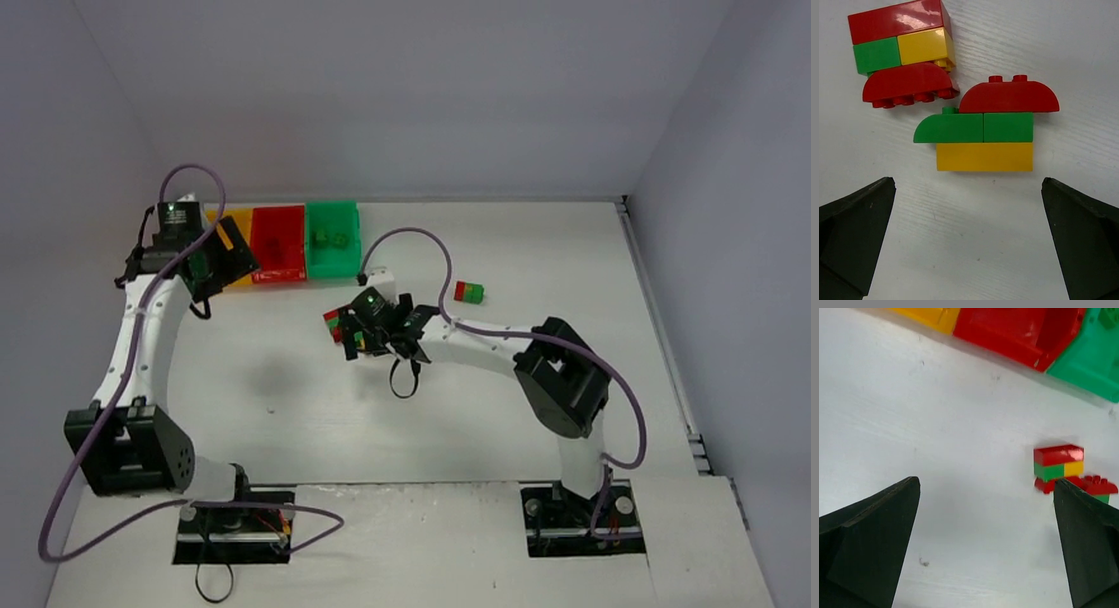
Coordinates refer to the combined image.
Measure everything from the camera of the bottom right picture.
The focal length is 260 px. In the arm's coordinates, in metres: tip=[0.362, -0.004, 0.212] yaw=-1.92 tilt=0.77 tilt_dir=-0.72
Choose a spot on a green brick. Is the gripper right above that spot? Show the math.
Green brick: at (1113, 309)
Where the gripper would land: (938, 440)
Offset right in the image ≈ 0.224 m
Offset up in the image ≈ 0.170 m
Image right, in the arm's axes = (cos(yaw), sin(yaw)) = (cos(-1.92), sin(-1.92)) = (-0.342, -0.940)
Image up, in the arm's axes = (-sin(yaw), cos(yaw)) = (0.940, -0.342)
Move = offset right × image right + offset up × image up = 0.224 × (-0.342, -0.940) + 0.170 × (0.940, -0.342) = (0.083, -0.269) m
Goal = tip + move = (0.362, -0.004) + (0.083, -0.269) = (0.445, -0.273) m
Length of the move = √(0.083² + (-0.269)²) = 0.282 m
Lined up (within 0.02 m)? 0.282 ≥ 0.02, so no
